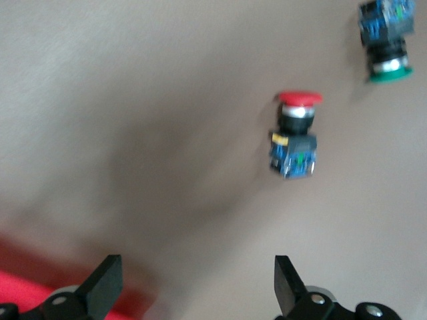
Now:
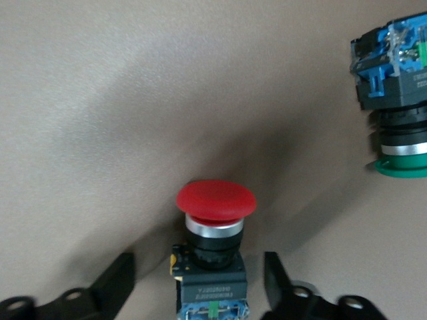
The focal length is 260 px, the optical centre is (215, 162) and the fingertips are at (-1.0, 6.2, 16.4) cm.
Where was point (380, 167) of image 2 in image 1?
[373, 79]
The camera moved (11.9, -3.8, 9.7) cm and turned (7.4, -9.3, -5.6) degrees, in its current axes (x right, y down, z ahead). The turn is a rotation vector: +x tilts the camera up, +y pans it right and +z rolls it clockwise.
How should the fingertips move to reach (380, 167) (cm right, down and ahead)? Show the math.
Same point in image 1: (373, 79)
Lens distortion: small
With the camera's turn undone = (373, 79) rotated by (-7.4, 9.3, 5.6) degrees = (438, 126)
Shift in x = 438 - 380 = 58 px
Pixels from centre = 438 - 215 = 223 px
Depth = (focal length * move right - pixels from centre * move ahead) / shift = (260 * 11.9 - 223 * 9.7) / 58 = (3094 - 2163.1) / 58 = 930.9 / 58 = 16.1 cm
Right of the camera = (x - centre x) * depth / focal length = (380 - 215) * 16.1 / 260 = 10.2 cm
Down from the camera = (y - centre y) * depth / focal length = (167 - 162) * 16.1 / 260 = 0.3 cm
From the fingertips = (right, down, depth) - fingertips = (10.2, 0.3, 16.1) - (-1.0, 6.2, 16.4) = (11.2, -5.9, -0.3) cm
Is that point where the fingertips would close? no
